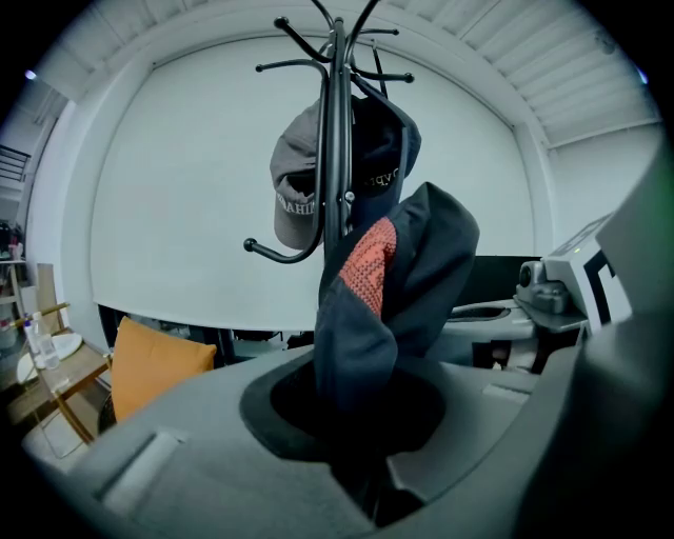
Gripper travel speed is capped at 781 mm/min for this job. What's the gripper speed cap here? 781 mm/min
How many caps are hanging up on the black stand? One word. Two
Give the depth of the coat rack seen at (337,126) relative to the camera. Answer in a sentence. It's 163 millimeters away.
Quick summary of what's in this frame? A dark fabric item with a red patch is by the gripper in front of a black coat stand with headwear on it, with an orange cushion and a small table off to the left.
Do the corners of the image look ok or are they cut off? They're cut off to black by the fisheye lens.
